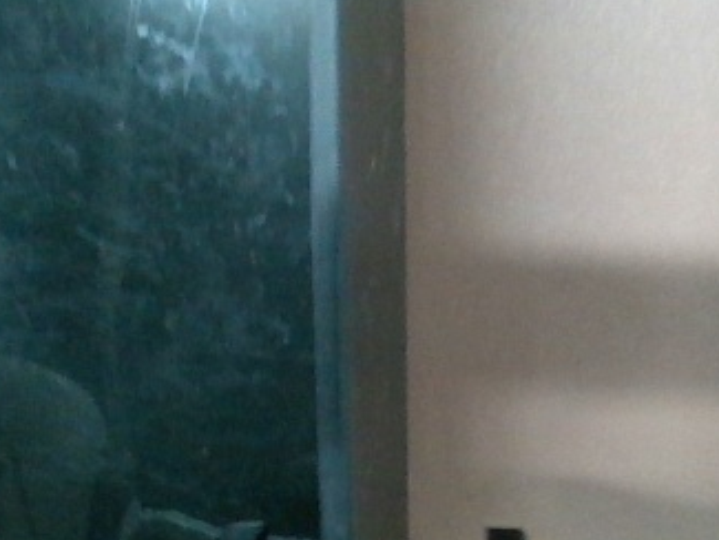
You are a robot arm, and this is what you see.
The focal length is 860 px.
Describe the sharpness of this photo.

The photo is blurry and grainy, with little fine detail.

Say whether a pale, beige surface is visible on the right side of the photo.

Yes, it is.

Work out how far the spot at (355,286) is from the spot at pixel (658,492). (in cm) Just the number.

12.7

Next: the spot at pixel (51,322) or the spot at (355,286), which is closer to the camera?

spot at (355,286)

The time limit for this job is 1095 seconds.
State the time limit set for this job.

The time limit is 1095 seconds.

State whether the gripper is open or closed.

I can't tell, because no gripper fingers can be clearly made out in the photo.

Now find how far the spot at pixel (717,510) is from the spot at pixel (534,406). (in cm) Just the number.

5.2

